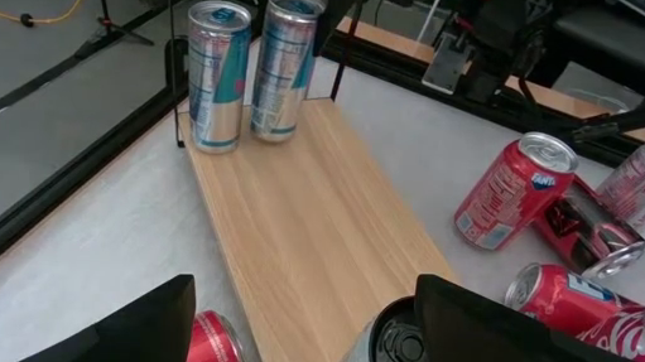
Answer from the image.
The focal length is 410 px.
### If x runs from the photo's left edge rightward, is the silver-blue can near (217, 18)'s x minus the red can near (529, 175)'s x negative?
yes

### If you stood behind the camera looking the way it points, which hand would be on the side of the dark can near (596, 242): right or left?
right

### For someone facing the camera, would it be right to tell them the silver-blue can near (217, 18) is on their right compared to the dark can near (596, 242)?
yes

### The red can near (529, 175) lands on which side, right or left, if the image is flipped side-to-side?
left

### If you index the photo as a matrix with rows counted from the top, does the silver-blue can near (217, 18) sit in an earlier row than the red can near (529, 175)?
yes

